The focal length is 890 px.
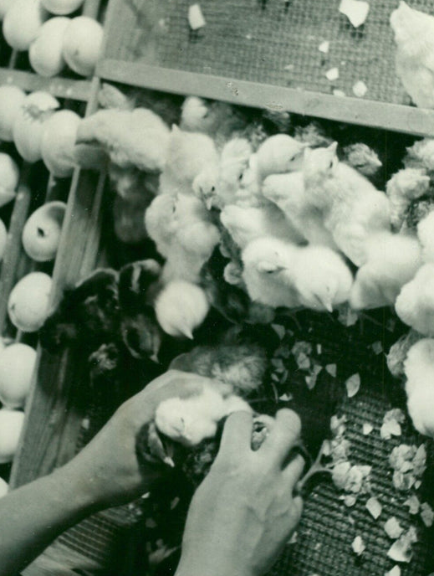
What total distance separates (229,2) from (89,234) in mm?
298

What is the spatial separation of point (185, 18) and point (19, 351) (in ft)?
1.40

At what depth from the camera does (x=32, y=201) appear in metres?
1.09

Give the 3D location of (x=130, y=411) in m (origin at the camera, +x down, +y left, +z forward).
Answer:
(0.13, 0.09, 0.92)

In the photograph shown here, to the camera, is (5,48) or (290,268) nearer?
(290,268)

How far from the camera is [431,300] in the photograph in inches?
30.6

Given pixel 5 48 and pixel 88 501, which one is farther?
pixel 5 48

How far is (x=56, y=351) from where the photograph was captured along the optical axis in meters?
1.01

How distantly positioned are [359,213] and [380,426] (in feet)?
0.68

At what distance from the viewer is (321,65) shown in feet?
2.99

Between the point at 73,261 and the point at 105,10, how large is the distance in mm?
311

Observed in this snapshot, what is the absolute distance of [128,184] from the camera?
3.18 ft

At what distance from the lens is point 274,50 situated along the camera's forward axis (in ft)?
3.08

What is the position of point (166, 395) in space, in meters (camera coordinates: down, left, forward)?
(0.11, 0.05, 0.89)

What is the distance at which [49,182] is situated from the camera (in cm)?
106

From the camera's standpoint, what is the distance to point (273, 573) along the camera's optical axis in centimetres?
89

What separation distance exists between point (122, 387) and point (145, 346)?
6 centimetres

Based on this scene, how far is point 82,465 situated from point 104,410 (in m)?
0.08

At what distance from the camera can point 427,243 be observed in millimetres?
790

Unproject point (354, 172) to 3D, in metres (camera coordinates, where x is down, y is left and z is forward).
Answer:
(-0.11, -0.13, 0.83)

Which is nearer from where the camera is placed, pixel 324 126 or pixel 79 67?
pixel 324 126
